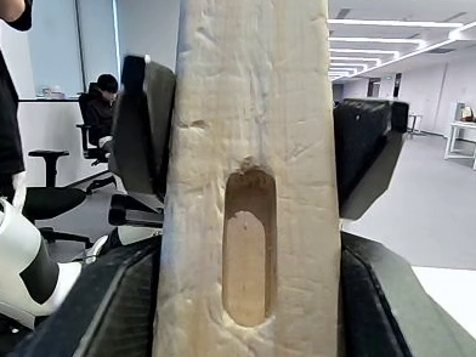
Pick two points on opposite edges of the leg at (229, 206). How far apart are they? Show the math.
Actual size ≈ 3.8 cm
Opposite edges: (168, 206), (336, 206)
Apparent size = 336 - 168 = 168 px
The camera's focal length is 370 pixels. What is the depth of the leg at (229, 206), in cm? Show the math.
Depth = focal length · actual size / apparent size = 370 · 3.8 / 168 = 8.4 cm
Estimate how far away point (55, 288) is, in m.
0.327
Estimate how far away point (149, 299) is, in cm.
7.7
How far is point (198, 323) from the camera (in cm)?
7.3
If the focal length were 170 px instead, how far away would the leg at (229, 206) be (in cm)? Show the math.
Depth = focal length · actual size / apparent size = 170 · 3.8 / 168 = 3.8 cm
